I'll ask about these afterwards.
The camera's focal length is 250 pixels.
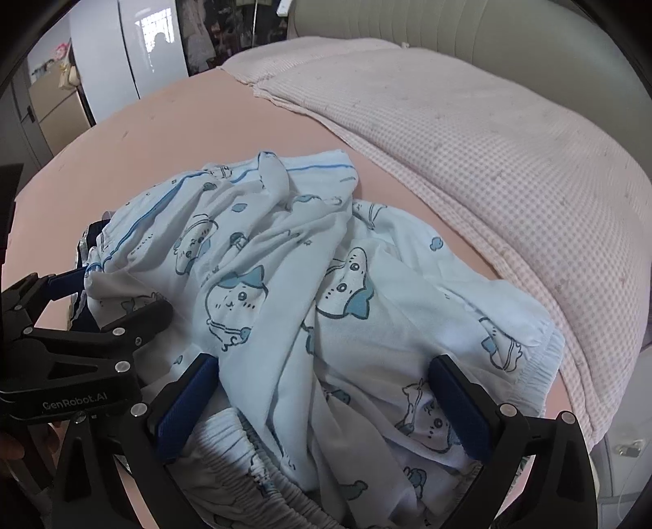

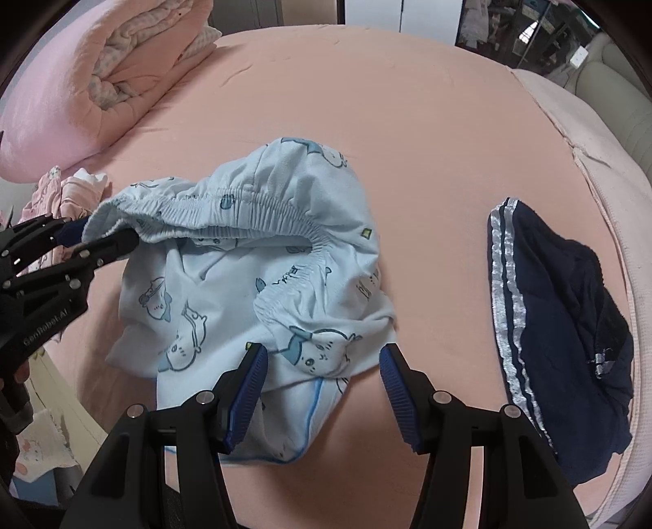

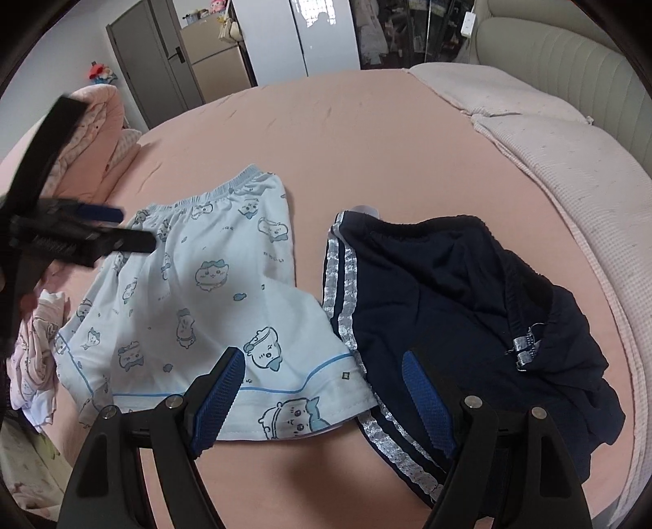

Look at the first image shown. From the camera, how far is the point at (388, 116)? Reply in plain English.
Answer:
Roughly 209 millimeters from the viewpoint.
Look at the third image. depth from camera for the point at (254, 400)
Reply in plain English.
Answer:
It's about 161 millimeters away.
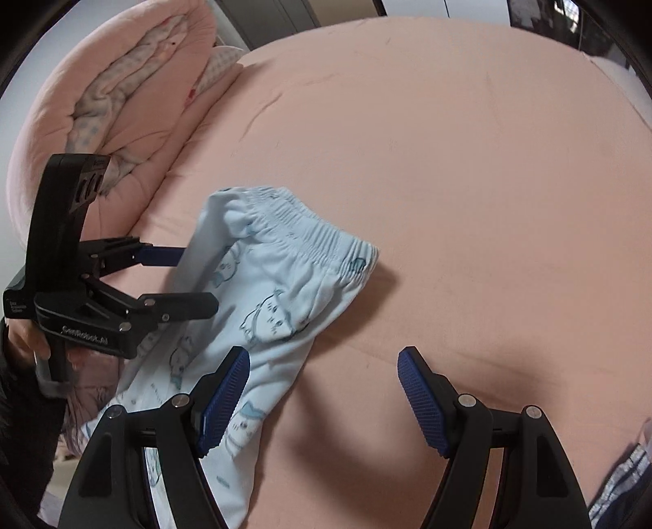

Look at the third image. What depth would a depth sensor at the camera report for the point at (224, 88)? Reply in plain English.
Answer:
The camera is 1429 millimeters from the point at (224, 88).
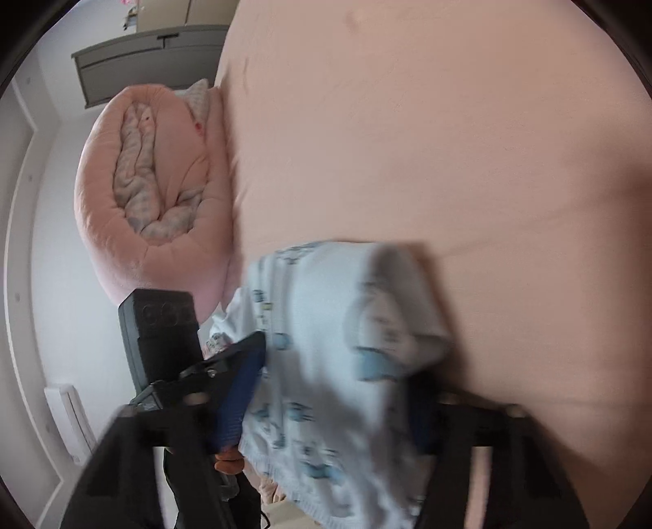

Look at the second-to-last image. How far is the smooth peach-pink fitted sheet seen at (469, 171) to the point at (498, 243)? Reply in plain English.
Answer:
Roughly 71 millimeters in a straight line.
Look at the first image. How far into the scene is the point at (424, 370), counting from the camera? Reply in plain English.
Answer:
Looks like 96 millimeters.
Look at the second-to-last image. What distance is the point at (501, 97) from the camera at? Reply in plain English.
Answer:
About 190 millimeters from the camera.
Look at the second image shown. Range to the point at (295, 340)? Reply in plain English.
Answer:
123 millimeters or so.
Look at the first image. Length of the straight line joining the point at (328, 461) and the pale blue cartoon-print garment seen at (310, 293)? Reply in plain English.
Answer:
Just about 64 millimeters.
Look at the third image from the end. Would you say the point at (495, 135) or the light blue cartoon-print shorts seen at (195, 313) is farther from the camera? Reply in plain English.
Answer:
The point at (495, 135) lies farther out.
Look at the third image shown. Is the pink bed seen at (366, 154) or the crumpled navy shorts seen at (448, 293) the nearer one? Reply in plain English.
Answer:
The crumpled navy shorts is in front.
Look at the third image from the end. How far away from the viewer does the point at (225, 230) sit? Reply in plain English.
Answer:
The camera is 292 millimeters from the point at (225, 230).
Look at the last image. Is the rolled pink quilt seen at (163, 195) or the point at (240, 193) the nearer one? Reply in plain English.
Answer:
The point at (240, 193), it seems.
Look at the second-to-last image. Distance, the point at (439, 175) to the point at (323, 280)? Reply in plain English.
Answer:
Close to 139 millimeters.
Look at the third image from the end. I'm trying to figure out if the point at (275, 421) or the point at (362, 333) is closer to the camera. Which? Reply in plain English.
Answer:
The point at (275, 421), I think.
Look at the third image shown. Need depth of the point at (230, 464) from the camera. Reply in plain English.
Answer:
Estimated at 148 millimeters.
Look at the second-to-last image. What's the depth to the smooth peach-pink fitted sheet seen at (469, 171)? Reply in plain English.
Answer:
The smooth peach-pink fitted sheet seen at (469, 171) sits about 173 millimeters away.
